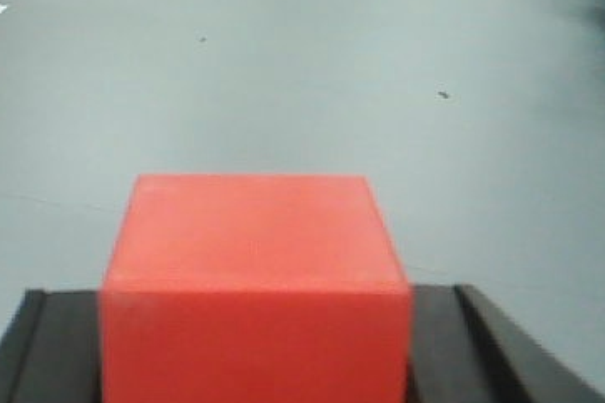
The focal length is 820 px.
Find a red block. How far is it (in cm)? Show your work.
Position in the image: (256, 293)
Opposite edges: (104, 356), (405, 356)
Size in the image = 405 − 104 = 301 px
True size ≈ 3.1 cm
Depth = focal length × true size ÷ size in the image = 820 × 3.1 ÷ 301 = 8.4 cm
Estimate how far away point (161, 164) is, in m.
1.887
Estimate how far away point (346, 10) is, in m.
2.674
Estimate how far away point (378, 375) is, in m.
0.087
